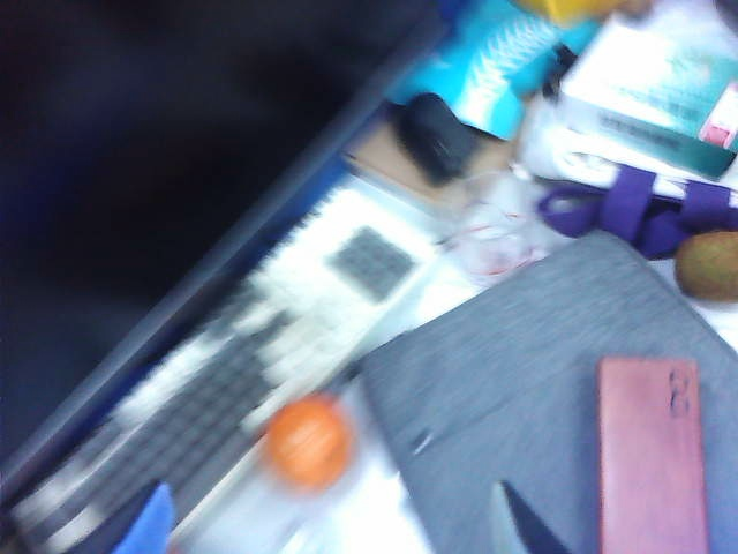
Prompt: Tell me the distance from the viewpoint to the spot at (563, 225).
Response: Roughly 51.4 cm from the viewpoint.

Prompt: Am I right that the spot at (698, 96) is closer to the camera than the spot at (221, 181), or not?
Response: No.

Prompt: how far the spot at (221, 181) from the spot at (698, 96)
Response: Close to 39.8 cm.

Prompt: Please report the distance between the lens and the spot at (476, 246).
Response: The camera is 52.9 cm from the spot at (476, 246).

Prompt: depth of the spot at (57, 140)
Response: Depth: 27.8 cm.

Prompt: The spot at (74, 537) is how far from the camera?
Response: The camera is 45.7 cm from the spot at (74, 537).

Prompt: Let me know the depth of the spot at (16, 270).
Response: It's about 29.4 cm away.

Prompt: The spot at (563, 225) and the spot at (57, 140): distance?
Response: Approximately 42.3 cm.

